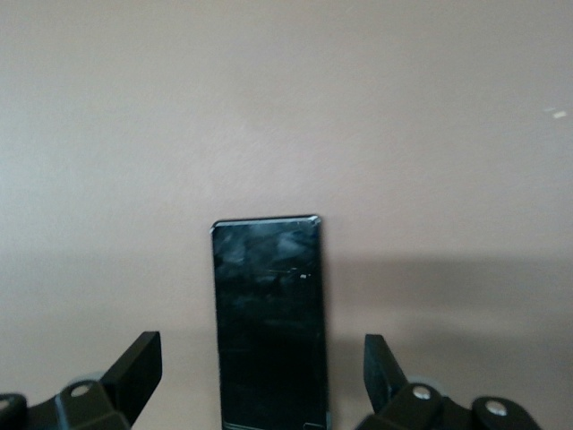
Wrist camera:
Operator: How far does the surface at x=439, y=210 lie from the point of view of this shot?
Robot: 0.214 meters
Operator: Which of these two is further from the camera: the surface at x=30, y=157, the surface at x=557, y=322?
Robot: the surface at x=30, y=157
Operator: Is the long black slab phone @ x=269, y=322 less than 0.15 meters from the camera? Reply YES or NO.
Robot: NO
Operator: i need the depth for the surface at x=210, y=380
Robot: 0.242 meters
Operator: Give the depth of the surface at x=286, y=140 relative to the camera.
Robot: 0.230 meters
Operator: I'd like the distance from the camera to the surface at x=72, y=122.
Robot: 0.256 meters
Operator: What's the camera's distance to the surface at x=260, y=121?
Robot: 0.233 meters
